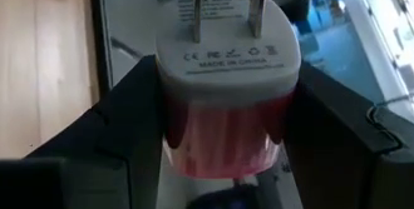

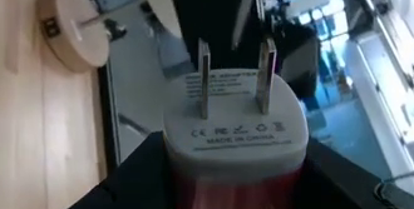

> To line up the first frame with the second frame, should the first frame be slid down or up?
down
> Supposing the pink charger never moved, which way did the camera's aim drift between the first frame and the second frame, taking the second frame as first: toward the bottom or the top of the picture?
the bottom
